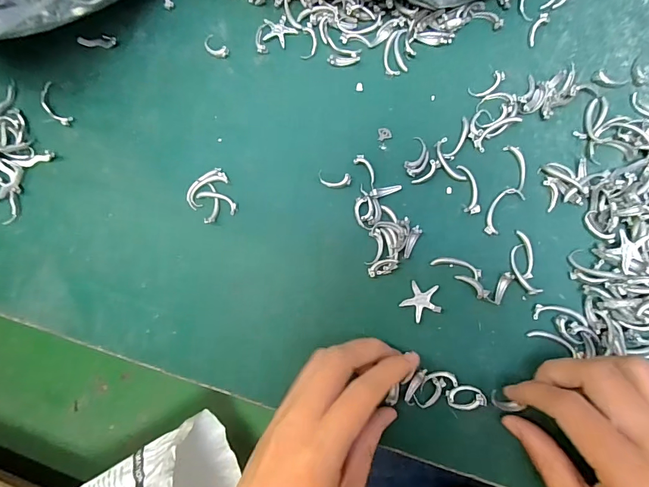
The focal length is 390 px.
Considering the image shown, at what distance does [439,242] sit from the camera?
246mm

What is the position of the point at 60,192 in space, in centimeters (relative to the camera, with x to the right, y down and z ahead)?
(-19.2, -3.7, 28.4)

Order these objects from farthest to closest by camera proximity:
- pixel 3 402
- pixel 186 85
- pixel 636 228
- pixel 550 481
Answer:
1. pixel 3 402
2. pixel 186 85
3. pixel 636 228
4. pixel 550 481

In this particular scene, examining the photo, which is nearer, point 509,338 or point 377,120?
point 509,338

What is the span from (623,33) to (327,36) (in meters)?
0.188

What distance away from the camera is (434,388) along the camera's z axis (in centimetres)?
23.7

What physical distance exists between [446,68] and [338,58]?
72 mm

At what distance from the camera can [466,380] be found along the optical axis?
0.772ft

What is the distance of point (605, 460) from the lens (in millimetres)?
172

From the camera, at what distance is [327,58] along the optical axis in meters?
0.266

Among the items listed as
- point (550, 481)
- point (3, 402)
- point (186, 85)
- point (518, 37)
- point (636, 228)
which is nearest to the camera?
point (550, 481)

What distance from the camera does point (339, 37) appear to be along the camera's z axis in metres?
0.266

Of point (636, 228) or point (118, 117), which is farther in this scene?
point (118, 117)

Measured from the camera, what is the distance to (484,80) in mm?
252

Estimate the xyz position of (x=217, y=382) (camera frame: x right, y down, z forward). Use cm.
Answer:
(-7.1, 9.2, 25.7)

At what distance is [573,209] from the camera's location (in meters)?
0.236

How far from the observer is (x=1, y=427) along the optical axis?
3.347ft

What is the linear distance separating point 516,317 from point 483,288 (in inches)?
1.03

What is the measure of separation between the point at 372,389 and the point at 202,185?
17.3 centimetres

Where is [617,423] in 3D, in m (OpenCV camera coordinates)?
(0.137, 0.084, 0.182)

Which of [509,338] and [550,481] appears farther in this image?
[509,338]

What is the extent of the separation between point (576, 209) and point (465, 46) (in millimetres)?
126
